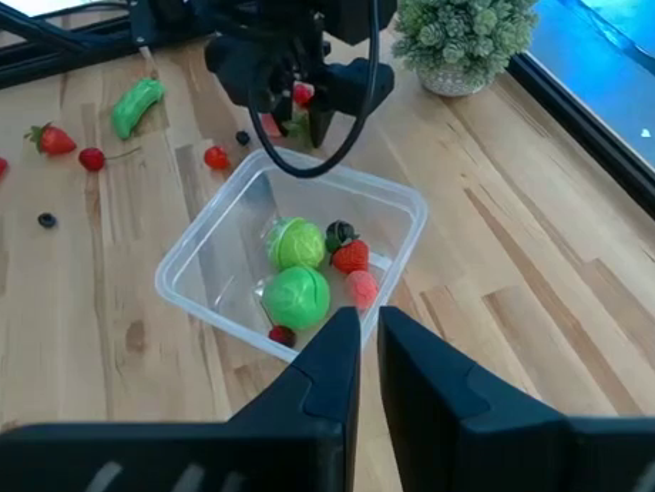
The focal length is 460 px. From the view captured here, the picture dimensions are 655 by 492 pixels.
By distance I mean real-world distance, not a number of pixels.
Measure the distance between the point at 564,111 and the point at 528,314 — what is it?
26.0 cm

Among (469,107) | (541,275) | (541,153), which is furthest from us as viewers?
(469,107)

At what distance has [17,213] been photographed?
1.621 ft

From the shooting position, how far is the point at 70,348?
39.6 centimetres

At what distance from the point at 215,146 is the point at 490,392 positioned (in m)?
0.483

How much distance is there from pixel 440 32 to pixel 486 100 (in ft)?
0.412

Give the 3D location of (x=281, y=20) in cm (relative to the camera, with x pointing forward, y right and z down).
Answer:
(38.0, -3.8, -18.6)

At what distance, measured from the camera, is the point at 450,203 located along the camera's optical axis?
1.499 ft

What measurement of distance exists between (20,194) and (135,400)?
30.1 centimetres

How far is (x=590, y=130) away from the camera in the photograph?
486 mm

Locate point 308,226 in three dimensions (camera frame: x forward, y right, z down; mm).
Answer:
(401, -17, -17)

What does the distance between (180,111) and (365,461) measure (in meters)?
0.455

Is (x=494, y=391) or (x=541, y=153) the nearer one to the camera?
(x=494, y=391)

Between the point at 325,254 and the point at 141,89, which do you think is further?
the point at 141,89

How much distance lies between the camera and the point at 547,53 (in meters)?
1.949

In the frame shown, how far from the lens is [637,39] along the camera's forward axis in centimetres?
195.8

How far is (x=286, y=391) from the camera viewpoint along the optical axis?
0.215 ft

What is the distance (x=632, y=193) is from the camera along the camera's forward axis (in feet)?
1.451

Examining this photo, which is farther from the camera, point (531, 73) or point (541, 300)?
point (531, 73)

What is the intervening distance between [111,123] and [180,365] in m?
0.349

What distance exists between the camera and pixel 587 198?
447 millimetres

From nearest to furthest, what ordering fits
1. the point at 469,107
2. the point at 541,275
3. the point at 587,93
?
the point at 541,275
the point at 469,107
the point at 587,93

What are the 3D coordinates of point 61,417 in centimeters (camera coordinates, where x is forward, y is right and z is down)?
(36.2, -21.1, 13.6)
